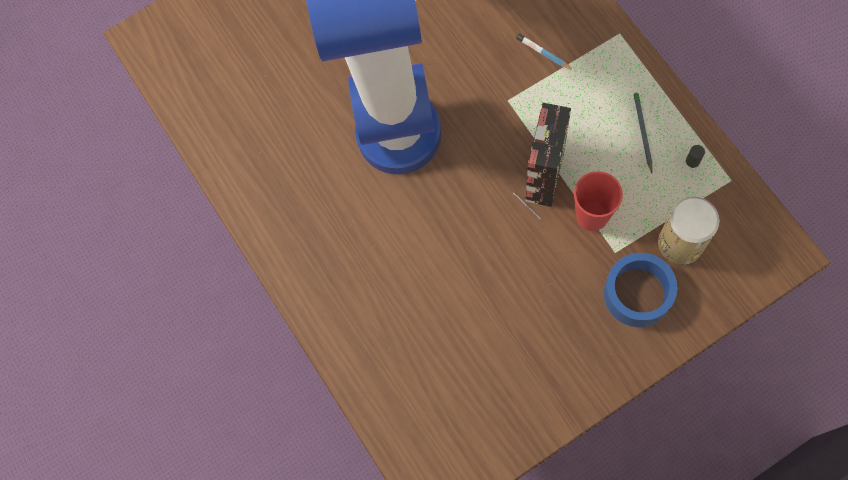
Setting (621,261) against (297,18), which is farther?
(297,18)

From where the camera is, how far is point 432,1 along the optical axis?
168.6 cm

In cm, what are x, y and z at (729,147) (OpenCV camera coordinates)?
(45.8, -13.9, 158.2)

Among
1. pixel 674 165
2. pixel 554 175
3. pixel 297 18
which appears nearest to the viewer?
pixel 554 175

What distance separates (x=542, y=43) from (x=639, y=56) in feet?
0.496

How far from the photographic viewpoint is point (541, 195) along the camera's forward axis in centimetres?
153.4

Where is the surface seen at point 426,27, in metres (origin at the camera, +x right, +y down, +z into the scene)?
(0.004, -0.337, 1.674)

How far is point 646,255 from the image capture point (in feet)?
4.903

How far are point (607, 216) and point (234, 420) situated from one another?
1.037 m

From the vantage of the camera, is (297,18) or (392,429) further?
(297,18)

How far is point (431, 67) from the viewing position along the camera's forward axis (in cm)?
165.3

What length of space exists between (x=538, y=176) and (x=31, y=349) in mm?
1305

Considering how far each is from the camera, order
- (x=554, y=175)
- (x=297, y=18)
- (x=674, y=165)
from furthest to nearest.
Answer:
(x=297, y=18), (x=674, y=165), (x=554, y=175)

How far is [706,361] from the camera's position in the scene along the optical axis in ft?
7.014

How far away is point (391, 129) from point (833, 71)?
126.0 centimetres

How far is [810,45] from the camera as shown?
2317 millimetres

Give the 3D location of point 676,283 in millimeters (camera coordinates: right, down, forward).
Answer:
(354, 61, 1480)

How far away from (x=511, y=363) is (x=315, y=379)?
2.511ft

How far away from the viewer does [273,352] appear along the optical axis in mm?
2206

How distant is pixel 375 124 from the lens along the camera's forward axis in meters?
1.472

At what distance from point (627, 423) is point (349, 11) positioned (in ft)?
4.291

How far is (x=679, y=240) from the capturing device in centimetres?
143.7

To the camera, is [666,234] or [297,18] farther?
[297,18]
